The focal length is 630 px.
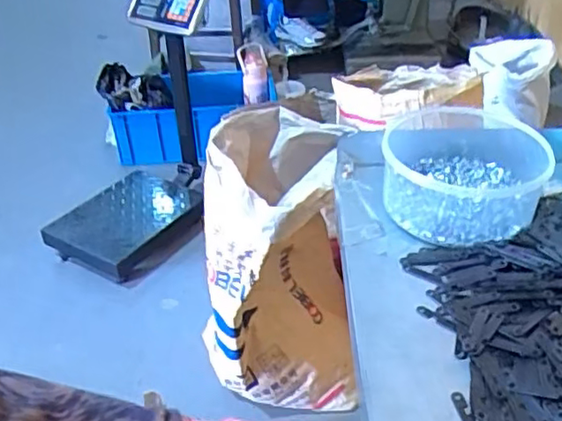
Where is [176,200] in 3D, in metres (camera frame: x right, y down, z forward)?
(-0.319, -0.031, 1.950)

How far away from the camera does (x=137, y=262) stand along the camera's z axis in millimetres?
1772

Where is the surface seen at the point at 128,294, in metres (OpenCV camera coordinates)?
(-0.426, 0.235, 1.776)

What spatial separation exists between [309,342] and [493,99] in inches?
50.96

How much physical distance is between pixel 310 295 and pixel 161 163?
0.995 meters

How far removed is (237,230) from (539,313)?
2.394 feet

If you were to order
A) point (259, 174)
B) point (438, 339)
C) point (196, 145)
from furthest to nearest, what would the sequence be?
1. point (196, 145)
2. point (259, 174)
3. point (438, 339)

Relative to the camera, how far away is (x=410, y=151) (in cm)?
65.5

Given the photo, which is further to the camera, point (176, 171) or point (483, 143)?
point (176, 171)

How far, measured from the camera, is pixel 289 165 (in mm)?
1342

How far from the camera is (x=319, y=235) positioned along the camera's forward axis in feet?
4.742

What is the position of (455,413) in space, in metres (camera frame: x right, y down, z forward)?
(0.116, 0.135, 0.416)

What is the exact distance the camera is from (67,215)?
190.6cm

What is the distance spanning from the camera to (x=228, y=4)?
2.698m

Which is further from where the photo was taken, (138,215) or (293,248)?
(138,215)

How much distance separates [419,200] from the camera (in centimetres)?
58.8

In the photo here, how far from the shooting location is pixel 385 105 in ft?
4.151

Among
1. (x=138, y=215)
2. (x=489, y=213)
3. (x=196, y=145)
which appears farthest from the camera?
(x=196, y=145)

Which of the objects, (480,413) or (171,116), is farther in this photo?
(171,116)

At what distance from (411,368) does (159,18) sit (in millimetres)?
1487

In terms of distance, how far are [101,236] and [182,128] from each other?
1.792ft

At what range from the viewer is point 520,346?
0.449m

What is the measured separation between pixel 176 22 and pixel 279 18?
1.224 meters
